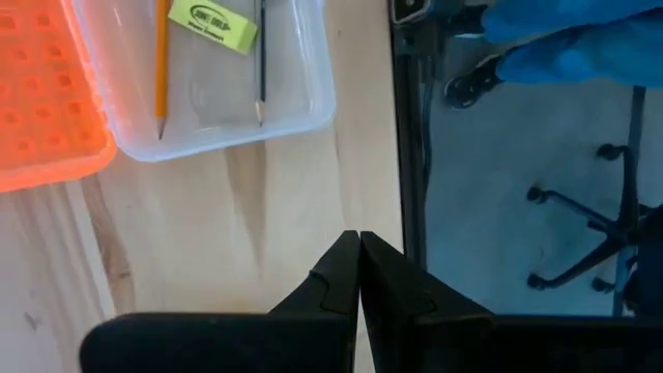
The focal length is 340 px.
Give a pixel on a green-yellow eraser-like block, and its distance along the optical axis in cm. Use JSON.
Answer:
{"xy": [212, 26], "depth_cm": 20.9}

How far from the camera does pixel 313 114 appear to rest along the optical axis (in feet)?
0.806

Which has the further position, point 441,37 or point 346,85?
point 346,85

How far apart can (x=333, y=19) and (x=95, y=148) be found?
18.0 cm

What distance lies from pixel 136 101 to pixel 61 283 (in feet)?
0.442

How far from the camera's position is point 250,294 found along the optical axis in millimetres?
262

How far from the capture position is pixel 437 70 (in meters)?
0.228

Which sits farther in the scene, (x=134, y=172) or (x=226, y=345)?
(x=134, y=172)

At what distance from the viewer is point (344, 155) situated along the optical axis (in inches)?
10.17

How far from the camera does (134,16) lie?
0.204 m

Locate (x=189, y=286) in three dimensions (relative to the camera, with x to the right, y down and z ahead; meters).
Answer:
(-0.108, 0.072, 0.249)

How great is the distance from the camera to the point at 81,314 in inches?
9.17

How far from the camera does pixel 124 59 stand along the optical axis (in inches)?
8.15

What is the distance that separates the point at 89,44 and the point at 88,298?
0.552 ft

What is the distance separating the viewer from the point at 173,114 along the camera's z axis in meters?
0.221

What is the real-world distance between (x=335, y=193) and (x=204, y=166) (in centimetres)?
9.7

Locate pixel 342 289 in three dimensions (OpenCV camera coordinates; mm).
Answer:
(2, 20, 67)

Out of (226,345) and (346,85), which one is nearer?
(226,345)
